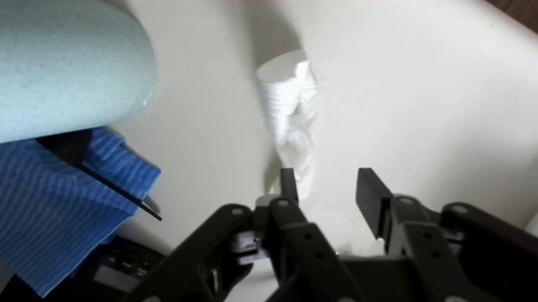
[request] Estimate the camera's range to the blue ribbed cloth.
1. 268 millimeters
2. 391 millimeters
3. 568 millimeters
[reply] 1
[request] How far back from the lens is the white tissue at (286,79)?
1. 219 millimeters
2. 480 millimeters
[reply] 1
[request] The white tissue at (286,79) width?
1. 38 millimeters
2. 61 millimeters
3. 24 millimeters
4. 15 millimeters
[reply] 1
